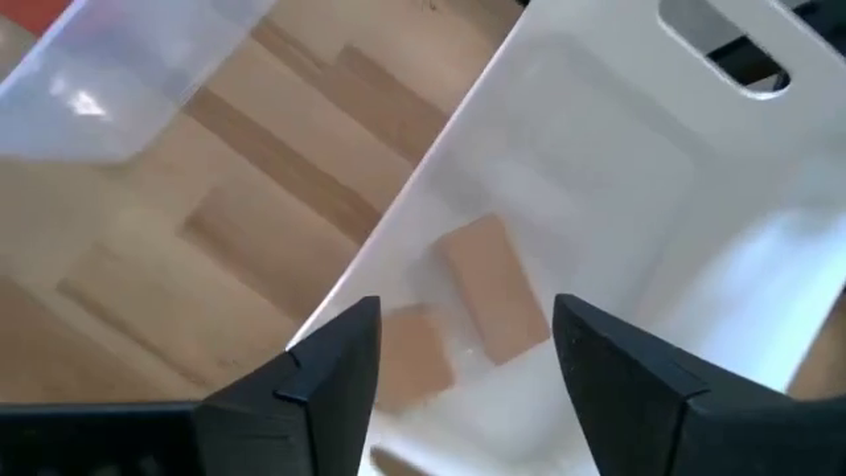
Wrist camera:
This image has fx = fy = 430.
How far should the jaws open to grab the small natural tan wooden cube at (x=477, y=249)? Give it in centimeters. ~3.0 centimeters.
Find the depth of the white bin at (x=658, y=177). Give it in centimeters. ~21.6 centimeters.
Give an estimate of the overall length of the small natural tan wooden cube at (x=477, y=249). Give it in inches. ~2.4 inches.
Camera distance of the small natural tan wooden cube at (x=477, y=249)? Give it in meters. ~0.191 meters.
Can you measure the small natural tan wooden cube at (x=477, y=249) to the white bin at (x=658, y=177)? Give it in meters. ~0.105 meters.
